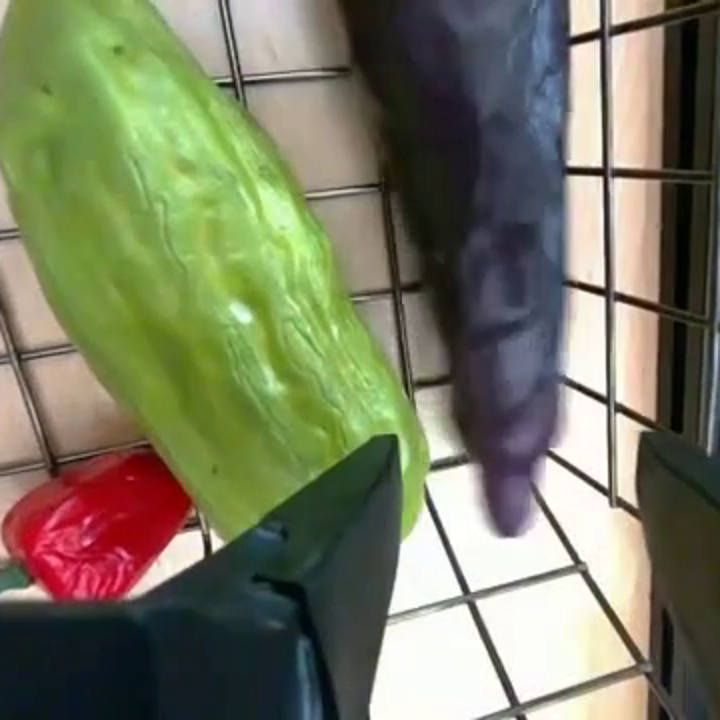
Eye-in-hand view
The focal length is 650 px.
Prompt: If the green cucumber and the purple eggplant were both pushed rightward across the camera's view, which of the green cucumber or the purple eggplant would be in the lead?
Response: the purple eggplant

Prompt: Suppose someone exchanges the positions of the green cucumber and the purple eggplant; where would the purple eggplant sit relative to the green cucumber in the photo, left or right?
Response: left

